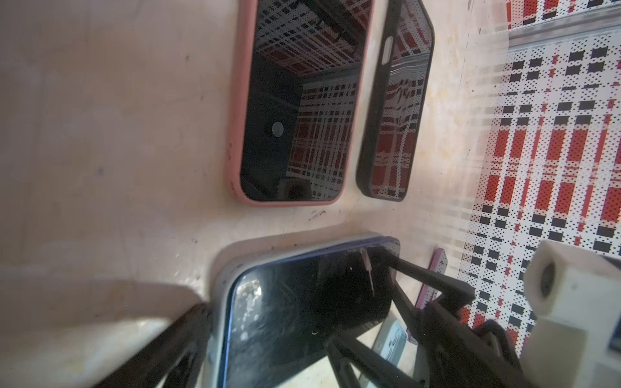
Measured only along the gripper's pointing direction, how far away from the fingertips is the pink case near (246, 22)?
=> 3.7 cm from the fingertips.
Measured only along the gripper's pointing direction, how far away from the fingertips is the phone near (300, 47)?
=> 5.2 cm from the fingertips.
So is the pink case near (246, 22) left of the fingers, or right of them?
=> For the pink case near (246, 22), it's left.
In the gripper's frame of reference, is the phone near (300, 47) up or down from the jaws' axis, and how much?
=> The up/down offset of the phone near (300, 47) from the tool axis, in the gripper's own frame, is 9.8 cm up.
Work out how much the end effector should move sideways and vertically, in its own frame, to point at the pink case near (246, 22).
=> It's 2.4 cm left and 10.4 cm up in the gripper's frame.
